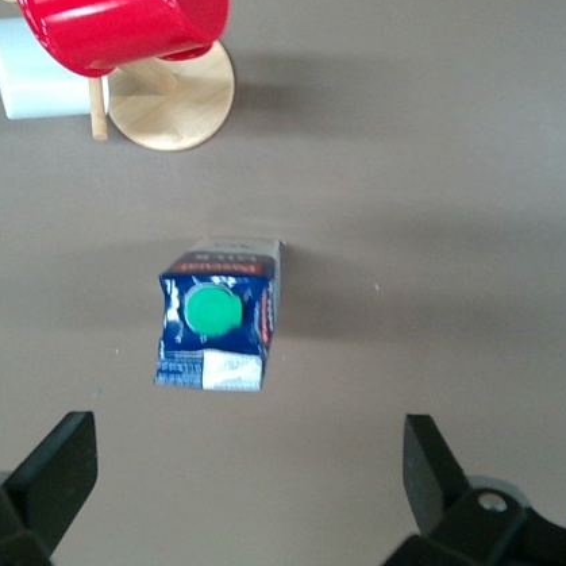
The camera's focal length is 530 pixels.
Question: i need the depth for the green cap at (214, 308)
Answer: Depth: 0.327 meters.

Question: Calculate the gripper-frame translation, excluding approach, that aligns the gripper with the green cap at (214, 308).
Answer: That's 0.033 meters left and 0.010 meters up.

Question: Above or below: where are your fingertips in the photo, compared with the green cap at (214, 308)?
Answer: The fingertips appear below the green cap at (214, 308) in the photo.

